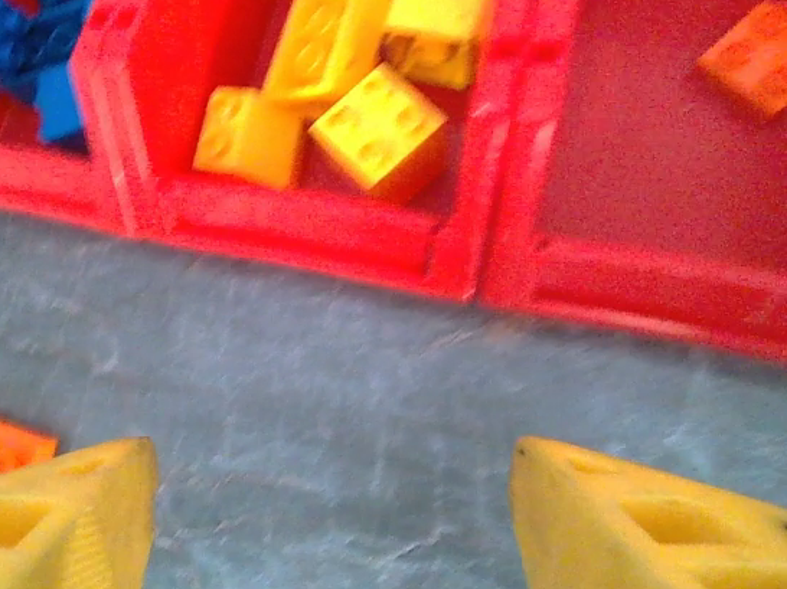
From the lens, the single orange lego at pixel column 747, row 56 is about 7.7 in away.
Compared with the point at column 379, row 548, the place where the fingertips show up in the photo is higher.
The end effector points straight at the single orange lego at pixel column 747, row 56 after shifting 5.7 in right and 1.9 in up.
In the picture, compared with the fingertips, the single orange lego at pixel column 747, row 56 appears higher.
